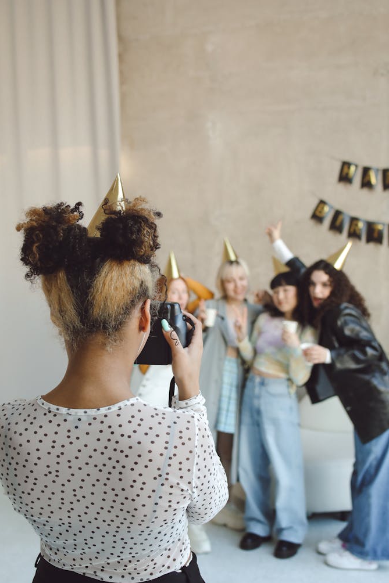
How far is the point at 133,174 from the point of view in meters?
4.58

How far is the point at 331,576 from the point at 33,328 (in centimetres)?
303

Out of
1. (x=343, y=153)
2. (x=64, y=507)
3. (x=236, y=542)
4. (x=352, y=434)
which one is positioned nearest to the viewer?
(x=64, y=507)

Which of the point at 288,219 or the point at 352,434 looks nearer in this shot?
the point at 352,434

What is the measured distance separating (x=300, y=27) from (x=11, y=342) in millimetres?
3158

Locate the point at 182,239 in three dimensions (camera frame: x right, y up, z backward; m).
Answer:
(-0.09, 0.39, -4.44)

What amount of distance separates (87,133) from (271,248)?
1.67 m

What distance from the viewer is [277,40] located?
4.20m

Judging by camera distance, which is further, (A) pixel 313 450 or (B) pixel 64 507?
(A) pixel 313 450

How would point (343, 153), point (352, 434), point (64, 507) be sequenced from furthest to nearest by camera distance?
point (343, 153)
point (352, 434)
point (64, 507)

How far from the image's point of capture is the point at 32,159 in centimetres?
463

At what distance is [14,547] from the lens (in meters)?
2.72

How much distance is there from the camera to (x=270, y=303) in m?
3.06

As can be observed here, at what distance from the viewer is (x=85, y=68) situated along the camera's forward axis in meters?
4.56

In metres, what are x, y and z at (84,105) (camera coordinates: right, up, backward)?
(-0.84, 1.42, -4.57)

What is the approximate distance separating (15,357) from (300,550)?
2.83 meters

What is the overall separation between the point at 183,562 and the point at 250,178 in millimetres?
3631

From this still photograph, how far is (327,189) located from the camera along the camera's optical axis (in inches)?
163

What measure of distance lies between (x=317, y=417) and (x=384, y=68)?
7.75 feet

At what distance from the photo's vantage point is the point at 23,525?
9.85 feet

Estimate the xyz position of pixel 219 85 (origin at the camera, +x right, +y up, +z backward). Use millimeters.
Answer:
(181, 1499, -4350)

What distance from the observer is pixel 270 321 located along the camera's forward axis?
2919 millimetres

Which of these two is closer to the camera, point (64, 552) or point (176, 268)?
point (64, 552)
